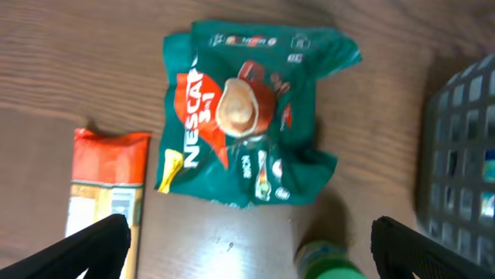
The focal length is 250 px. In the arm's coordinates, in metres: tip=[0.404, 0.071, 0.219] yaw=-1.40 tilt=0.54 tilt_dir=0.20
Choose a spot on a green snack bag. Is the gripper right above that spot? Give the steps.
Green snack bag: pixel (241, 161)
Spot straight below the gripper: (250, 187)
Error right in the picture ≈ -0.009 m
Error up in the picture ≈ 0.025 m
Picture right, in the arm's axes = (cos(yaw), sin(yaw)) = (cos(-1.40), sin(-1.40)) = (0.170, -0.985)
Picture up, in the arm's axes = (-sin(yaw), cos(yaw)) = (0.985, 0.170)
Move = error right × picture right + error up × picture up = -0.009 × (0.170, -0.985) + 0.025 × (0.985, 0.170) = (0.023, 0.013) m
Target = tip + move = (0.404, 0.071) + (0.023, 0.013) = (0.427, 0.084) m
Distance to move = √(0.023² + 0.013²) = 0.026 m
Lined up (within 0.02 m)? 0.026 ≥ 0.02, so no
